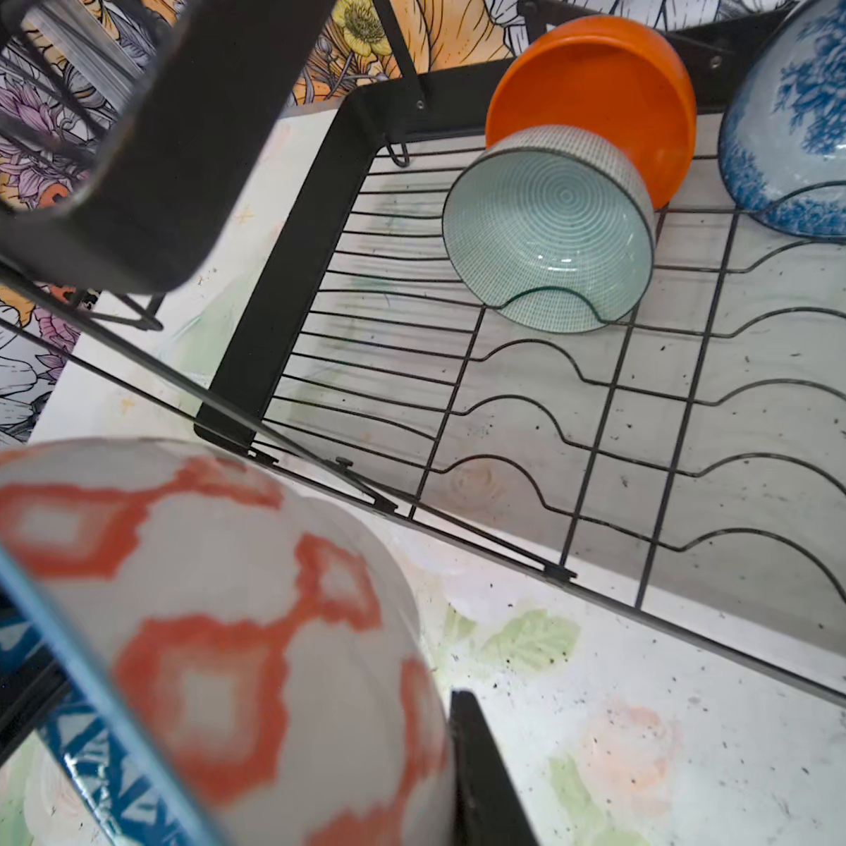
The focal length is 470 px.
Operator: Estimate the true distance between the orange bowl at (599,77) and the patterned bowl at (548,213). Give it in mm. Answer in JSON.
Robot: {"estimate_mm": 60}
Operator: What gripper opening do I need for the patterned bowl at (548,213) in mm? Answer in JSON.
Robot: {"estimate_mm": 111}
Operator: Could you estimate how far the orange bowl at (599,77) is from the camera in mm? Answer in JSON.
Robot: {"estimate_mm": 236}
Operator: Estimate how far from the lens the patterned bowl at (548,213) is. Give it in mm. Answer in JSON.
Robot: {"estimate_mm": 267}
